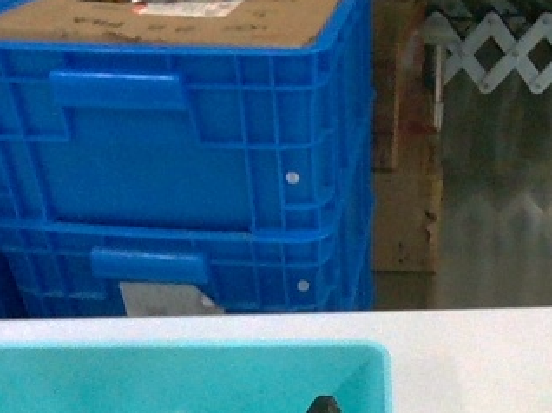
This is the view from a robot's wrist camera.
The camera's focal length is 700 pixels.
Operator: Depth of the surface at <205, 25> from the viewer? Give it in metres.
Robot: 0.680
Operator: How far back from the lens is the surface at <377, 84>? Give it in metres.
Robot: 0.973
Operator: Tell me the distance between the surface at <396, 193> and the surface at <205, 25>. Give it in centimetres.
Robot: 45.6
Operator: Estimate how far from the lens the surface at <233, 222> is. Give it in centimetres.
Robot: 62.0
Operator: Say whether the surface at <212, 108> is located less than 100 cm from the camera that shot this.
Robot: yep
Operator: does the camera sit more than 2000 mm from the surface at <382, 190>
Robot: nope
